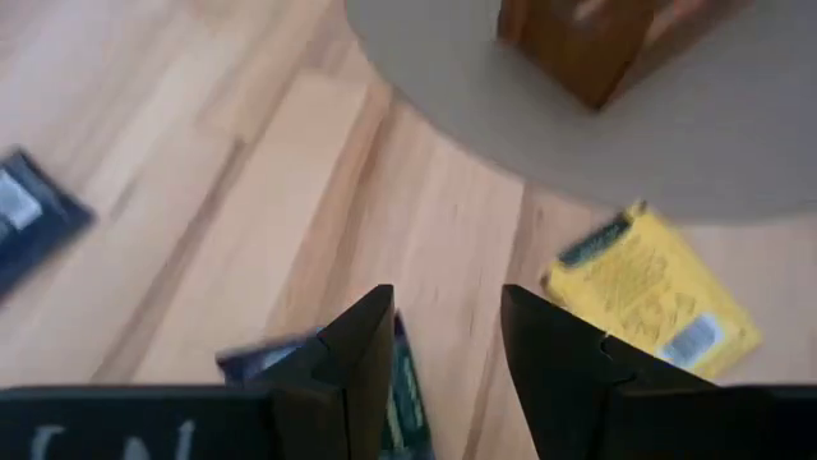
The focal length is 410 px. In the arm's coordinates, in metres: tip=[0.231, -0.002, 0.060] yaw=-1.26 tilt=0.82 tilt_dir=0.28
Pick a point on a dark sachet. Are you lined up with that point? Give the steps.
Dark sachet: pixel (406, 389)
Going straight down, the gripper lands at: (432, 355)
Gap right in the picture ~ -0.011 m
Gap up in the picture ~ -0.014 m
Picture right, in the arm's axes = (cos(yaw), sin(yaw)) = (cos(-1.26), sin(-1.26)) = (0.306, -0.952)
Picture up, in the arm's axes = (-sin(yaw), cos(yaw)) = (0.952, 0.306)
Move = gap right * picture right + gap up * picture up = -0.011 * (0.306, -0.952) + (-0.014) * (0.952, 0.306) = (-0.017, 0.006) m
New position = tip + move = (0.231, -0.002) + (-0.017, 0.006) = (0.214, 0.004) m
Length of the move = sqrt((-0.017)**2 + 0.006**2) = 0.018 m
Lined up (within 0.02 m)? 0.018 < 0.02, so yes
